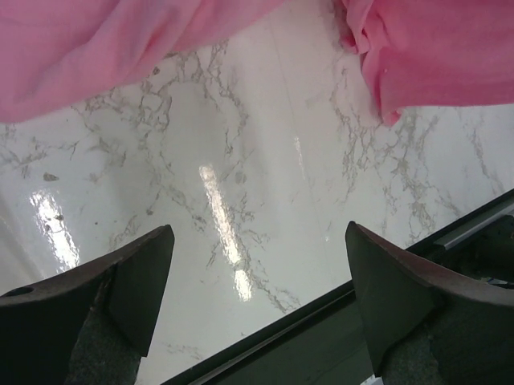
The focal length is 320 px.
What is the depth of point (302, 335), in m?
0.370
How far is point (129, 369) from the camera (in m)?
0.101
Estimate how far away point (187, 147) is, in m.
0.299
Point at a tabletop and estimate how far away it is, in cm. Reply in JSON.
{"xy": [241, 160], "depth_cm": 32.4}
